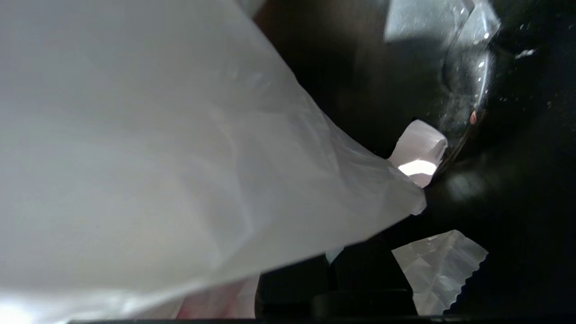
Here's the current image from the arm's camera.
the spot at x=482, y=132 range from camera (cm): 16.4
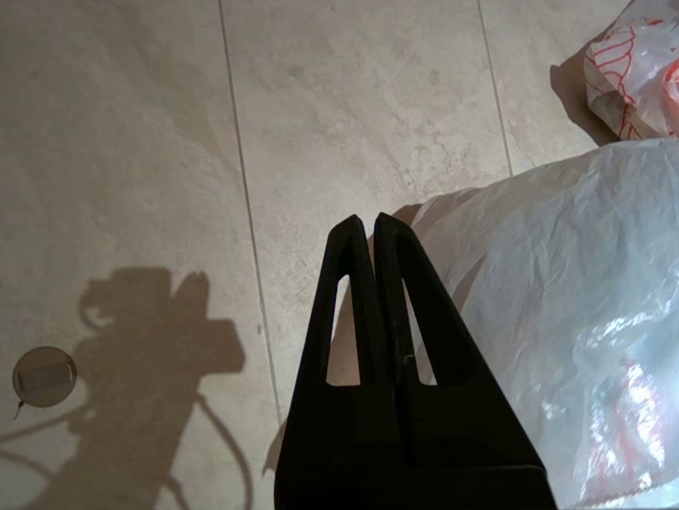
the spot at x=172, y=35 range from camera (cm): 56.3
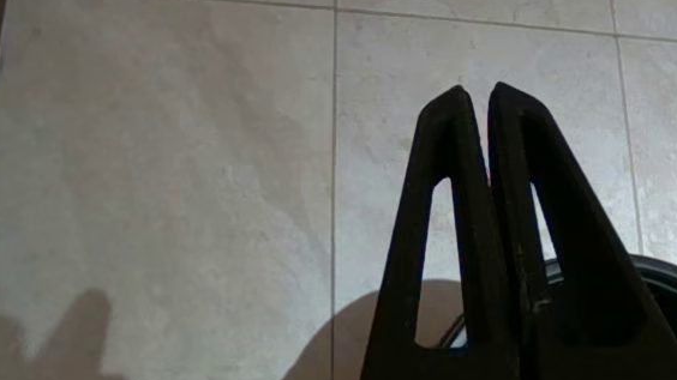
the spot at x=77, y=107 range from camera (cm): 72.5
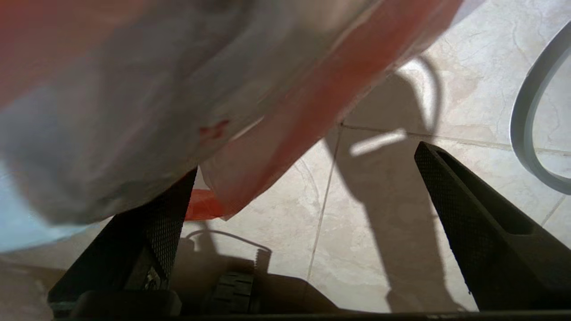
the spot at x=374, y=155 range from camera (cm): 35.6
